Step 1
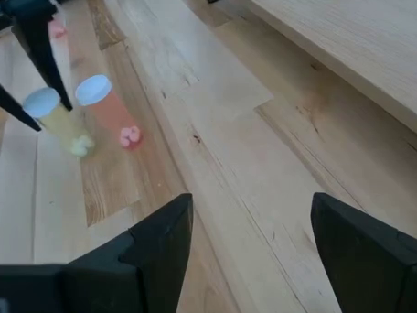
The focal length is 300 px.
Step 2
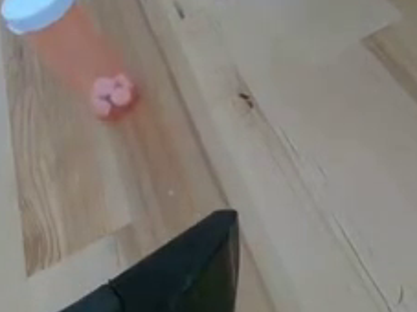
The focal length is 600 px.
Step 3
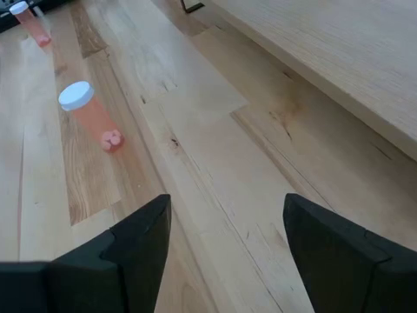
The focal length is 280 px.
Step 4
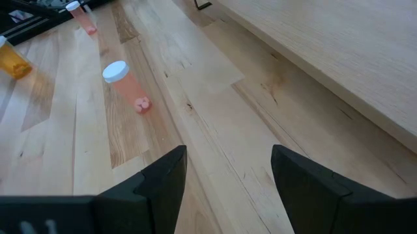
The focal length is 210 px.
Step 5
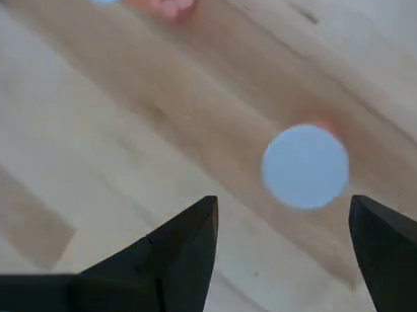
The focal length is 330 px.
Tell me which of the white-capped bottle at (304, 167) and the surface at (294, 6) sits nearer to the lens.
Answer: I'd say the white-capped bottle at (304, 167).
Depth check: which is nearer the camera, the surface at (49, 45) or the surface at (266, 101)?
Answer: The surface at (266, 101) is closer.
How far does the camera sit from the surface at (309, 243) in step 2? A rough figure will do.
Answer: Its depth is about 8 in.
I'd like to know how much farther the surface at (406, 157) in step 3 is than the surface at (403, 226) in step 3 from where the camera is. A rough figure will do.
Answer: Approximately 1 in.
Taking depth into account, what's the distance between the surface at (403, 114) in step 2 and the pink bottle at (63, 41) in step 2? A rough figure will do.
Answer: The distance is about 5 in.
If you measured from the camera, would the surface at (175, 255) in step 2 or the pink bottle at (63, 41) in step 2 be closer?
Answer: The surface at (175, 255) in step 2 is in front.
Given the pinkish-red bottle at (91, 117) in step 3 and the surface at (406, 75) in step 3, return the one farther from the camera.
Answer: The pinkish-red bottle at (91, 117) in step 3 is further away.
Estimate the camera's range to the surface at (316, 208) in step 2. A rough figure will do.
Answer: Around 8 in.
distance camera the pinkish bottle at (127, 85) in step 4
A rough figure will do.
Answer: 9 in, roughly.
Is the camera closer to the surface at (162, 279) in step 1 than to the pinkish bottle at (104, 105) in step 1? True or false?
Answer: True
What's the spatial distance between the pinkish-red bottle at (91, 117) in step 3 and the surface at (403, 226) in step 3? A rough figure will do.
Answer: It's about 9 in.
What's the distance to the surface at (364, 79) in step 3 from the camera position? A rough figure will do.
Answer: Its depth is about 7 in.
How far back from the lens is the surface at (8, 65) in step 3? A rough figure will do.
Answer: 18 in from the camera.
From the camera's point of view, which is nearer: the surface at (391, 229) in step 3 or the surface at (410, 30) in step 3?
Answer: The surface at (391, 229) in step 3.
